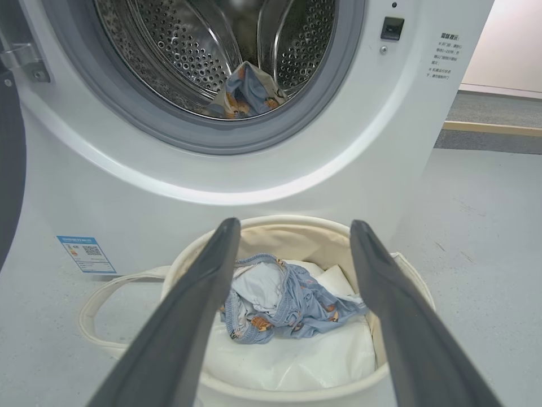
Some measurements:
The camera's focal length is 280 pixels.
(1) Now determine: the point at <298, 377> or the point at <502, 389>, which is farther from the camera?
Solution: That would be the point at <502, 389>.
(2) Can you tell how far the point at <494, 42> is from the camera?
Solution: Estimated at 1.112 metres.
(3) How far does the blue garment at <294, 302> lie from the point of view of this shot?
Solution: I'd estimate 0.375 metres.
